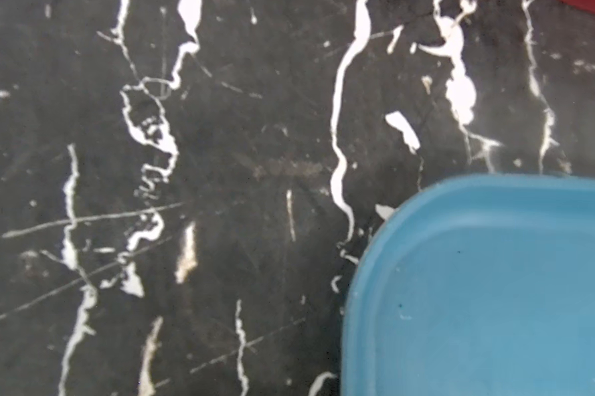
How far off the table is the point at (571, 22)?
Its height is 0.000 m.

